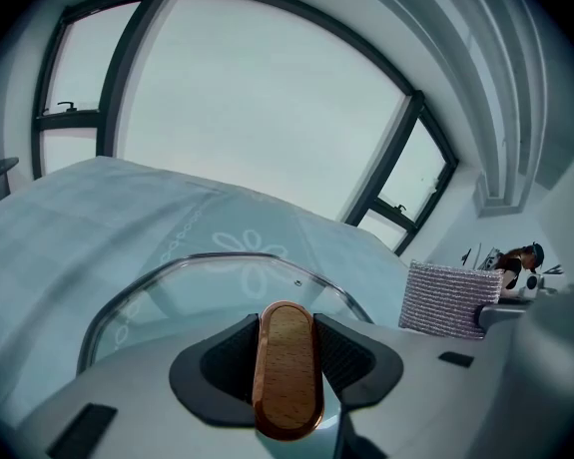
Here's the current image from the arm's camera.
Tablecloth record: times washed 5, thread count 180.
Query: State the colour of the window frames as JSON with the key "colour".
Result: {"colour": "black"}
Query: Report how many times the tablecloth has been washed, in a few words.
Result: 5 times
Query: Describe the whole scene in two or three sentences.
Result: A wide-angle view looks over a table covered with a pale blue cloth, with a large dark-framed window behind it. In the foreground, a wooden-topped handle sits between the dark gripper fingers, above a clear, dark-rimmed lid. A woven greyish cloth is off to the right, and a person in a dark cap is visible in the background.
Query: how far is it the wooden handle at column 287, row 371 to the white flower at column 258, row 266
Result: approx. 6.8 inches
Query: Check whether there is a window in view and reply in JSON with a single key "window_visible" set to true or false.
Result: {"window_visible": true}
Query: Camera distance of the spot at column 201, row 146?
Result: approx. 27.9 inches
